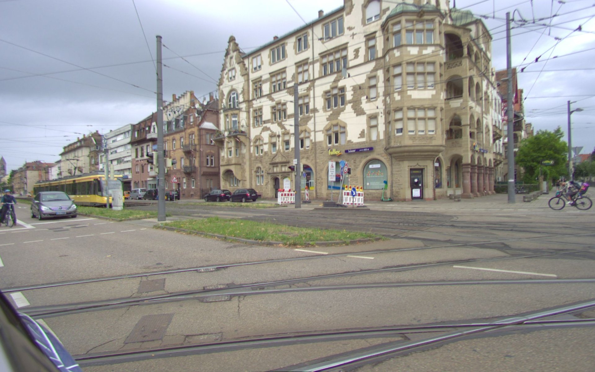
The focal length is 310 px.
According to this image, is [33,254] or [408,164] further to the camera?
[408,164]

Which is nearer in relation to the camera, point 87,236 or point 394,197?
point 87,236

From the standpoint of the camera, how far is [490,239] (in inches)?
323

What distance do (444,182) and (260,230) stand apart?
80.6ft

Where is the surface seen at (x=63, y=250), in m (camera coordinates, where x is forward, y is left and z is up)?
(8.11, 6.02, -1.68)

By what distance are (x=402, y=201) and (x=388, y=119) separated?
7.02 metres

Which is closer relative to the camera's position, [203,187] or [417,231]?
[417,231]

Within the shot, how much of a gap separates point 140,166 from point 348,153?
5159 cm

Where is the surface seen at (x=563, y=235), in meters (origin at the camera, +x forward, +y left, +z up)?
(8.31, -7.27, -1.33)

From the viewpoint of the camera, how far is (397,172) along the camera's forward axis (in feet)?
87.4

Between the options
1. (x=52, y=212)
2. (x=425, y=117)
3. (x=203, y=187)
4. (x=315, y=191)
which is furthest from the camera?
(x=203, y=187)

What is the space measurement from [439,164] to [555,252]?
78.9 ft

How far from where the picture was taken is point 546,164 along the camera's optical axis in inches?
1534

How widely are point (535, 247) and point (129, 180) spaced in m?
74.8

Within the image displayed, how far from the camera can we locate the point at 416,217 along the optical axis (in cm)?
1372

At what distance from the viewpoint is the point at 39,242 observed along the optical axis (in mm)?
9800

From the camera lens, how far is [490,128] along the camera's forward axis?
34.8m

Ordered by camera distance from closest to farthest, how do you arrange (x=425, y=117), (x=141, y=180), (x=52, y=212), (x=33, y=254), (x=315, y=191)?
(x=33, y=254), (x=52, y=212), (x=425, y=117), (x=315, y=191), (x=141, y=180)

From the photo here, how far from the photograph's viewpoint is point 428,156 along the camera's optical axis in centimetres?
2589

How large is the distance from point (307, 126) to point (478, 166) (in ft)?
59.1

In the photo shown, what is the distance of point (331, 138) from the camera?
103ft

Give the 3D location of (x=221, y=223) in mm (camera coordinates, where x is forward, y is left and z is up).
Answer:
(11307, 2631, -1367)

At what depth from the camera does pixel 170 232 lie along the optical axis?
1122 cm
